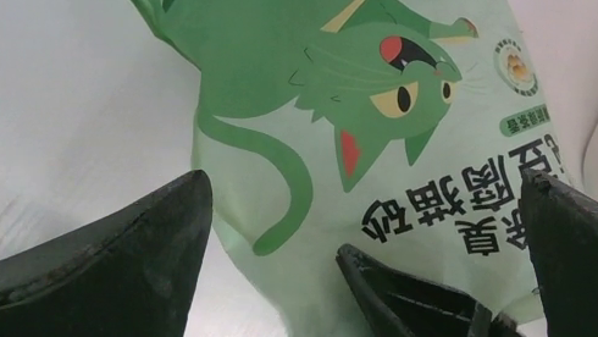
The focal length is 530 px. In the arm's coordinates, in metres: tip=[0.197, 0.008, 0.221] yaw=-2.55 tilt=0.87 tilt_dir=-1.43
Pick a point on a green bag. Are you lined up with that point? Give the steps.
Green bag: at (330, 6)
Spot straight below the gripper: (242, 125)
Error right in the image ≈ 0.049 m
Error up in the image ≈ 0.062 m
Image right, in the arm's axes = (cos(yaw), sin(yaw)) = (cos(-2.55), sin(-2.55)) = (-0.830, -0.558)
Image up, in the arm's axes = (-sin(yaw), cos(yaw)) = (0.558, -0.830)
Move = error right × image right + error up × image up = 0.049 × (-0.830, -0.558) + 0.062 × (0.558, -0.830) = (-0.006, -0.079) m
Target = tip + move = (0.197, 0.008) + (-0.006, -0.079) = (0.191, -0.071) m
Length of the move = √((-0.006)² + (-0.079)²) = 0.079 m
Lined up (within 0.02 m)? 0.079 ≥ 0.02, so no
